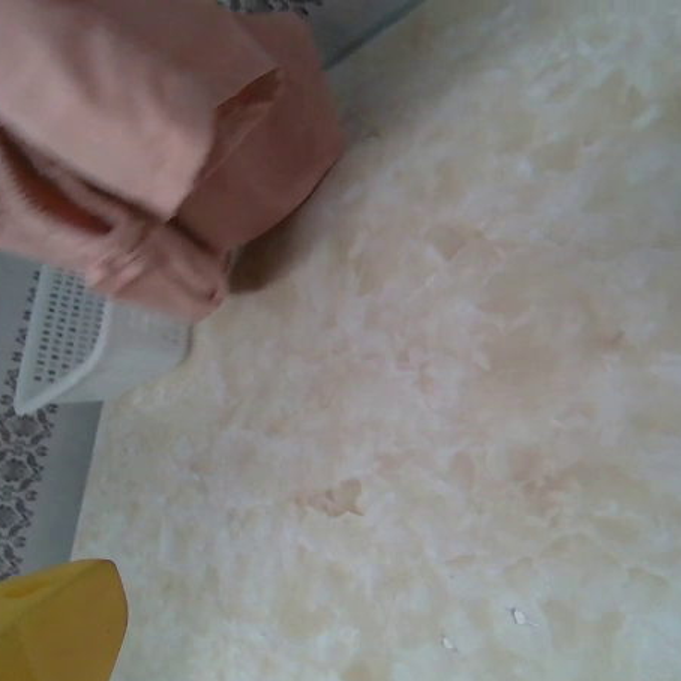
Q1. If the hand keeps moving straight where it points, how far until the fingertips are level with the cloth seen at <117, 141> in inches? Return JSON.
A1. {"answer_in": 9.5}

Q2. Quick one: lateral offset from the jaws to the cloth seen at <117, 141> in inches? Return JSON. Positive means right.
A2. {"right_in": -5.7}

